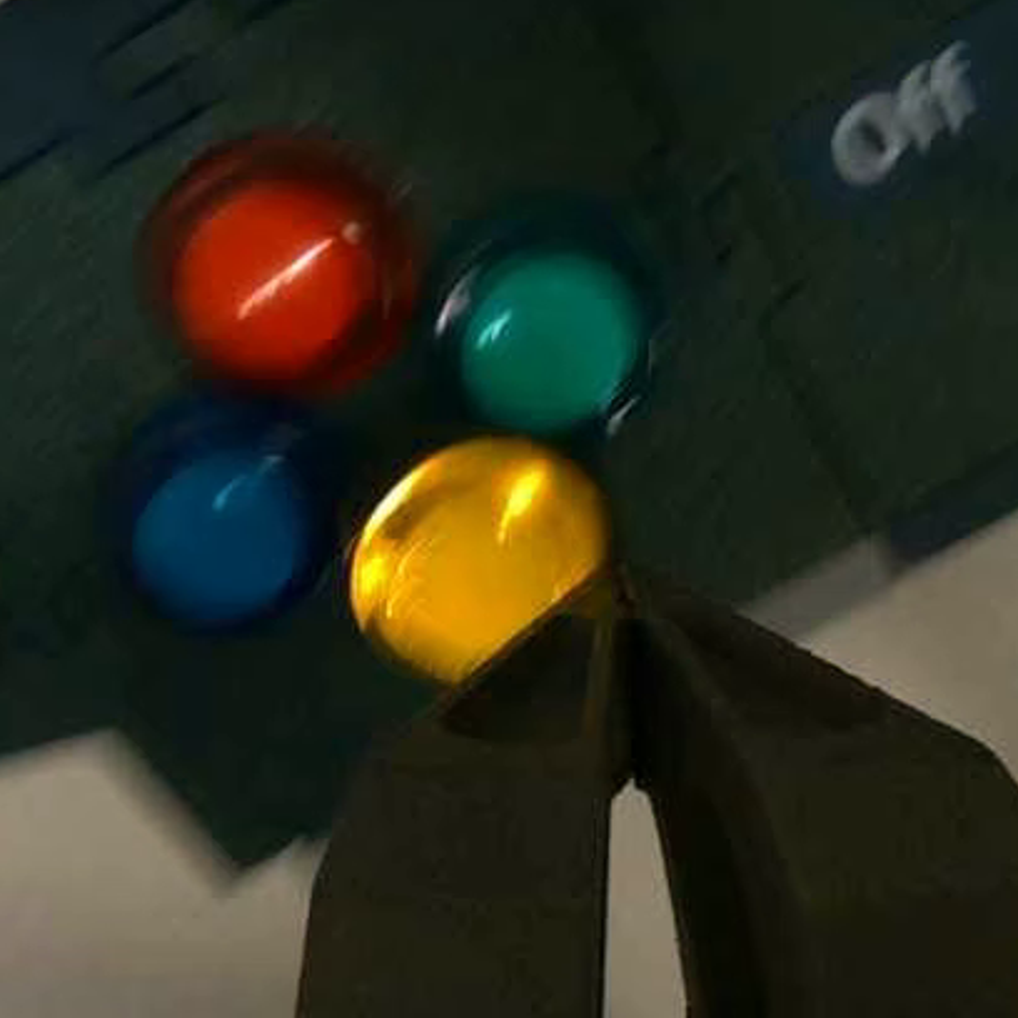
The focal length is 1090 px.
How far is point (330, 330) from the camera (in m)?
0.13
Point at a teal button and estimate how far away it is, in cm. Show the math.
Position in the image: (555, 330)
Edges: (462, 344), (642, 344)
Span in pixels = 642 - 462 = 180 px
Physical span ~ 2.3 cm
Depth = focal length * physical span / span in pixels = 1090 * 2.3 / 180 = 13.9 cm
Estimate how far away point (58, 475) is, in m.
0.14
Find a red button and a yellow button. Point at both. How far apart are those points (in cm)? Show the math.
Red button: at (290, 263), depth ~ 13.0 cm
Yellow button: at (482, 545), depth ~ 14.2 cm
Difference in the image plane ~ 4.2 cm
Depth difference = 14.2 - 13.0 = 1.2 cm
Distance = sqrt(difference in the image plane**2 + depth difference**2) = sqrt(4.2**2 + 1.2**2) = 4.4 cm
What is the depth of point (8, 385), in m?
0.14
